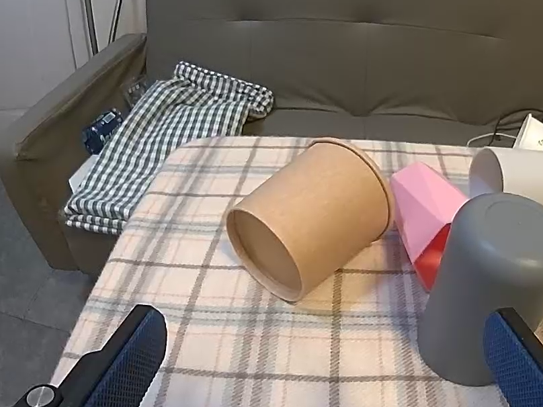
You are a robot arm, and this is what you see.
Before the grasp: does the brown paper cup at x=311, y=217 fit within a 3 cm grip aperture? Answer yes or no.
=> no
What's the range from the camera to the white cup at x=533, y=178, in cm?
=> 31.3 cm
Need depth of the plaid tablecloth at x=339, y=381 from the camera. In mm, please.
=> 229 mm
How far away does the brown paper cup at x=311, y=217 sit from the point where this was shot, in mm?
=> 250 mm
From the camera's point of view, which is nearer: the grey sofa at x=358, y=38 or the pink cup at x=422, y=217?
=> the pink cup
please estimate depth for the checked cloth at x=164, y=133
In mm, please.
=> 795 mm
